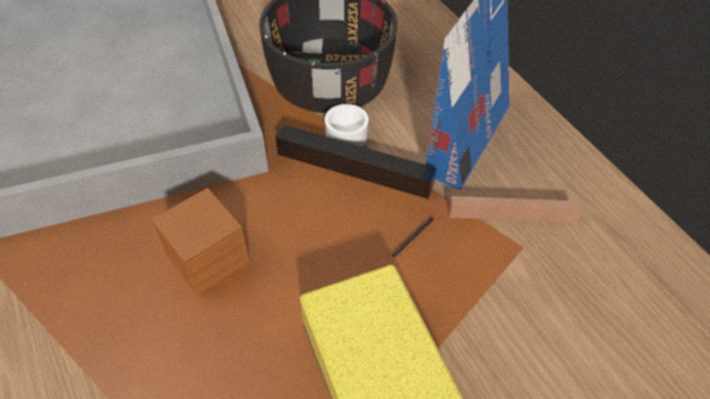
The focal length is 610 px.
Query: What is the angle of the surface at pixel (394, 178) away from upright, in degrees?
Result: 0
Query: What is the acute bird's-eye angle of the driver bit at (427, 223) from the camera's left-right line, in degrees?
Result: 48
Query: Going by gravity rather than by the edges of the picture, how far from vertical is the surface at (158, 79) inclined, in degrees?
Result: 90
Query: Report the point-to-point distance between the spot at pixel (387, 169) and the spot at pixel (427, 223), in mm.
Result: 50
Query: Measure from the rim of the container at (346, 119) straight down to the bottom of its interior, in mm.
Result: 15
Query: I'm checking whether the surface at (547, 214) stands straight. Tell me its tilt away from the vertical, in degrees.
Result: 2
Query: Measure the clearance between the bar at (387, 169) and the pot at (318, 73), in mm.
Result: 36
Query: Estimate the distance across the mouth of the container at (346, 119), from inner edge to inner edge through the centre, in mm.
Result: 29
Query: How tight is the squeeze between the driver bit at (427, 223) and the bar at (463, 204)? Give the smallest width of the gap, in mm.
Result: 12
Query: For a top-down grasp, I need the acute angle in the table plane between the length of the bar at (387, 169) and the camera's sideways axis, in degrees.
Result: 21
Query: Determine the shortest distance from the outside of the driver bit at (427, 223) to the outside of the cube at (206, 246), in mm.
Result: 100
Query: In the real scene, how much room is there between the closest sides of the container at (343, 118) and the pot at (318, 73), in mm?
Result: 8
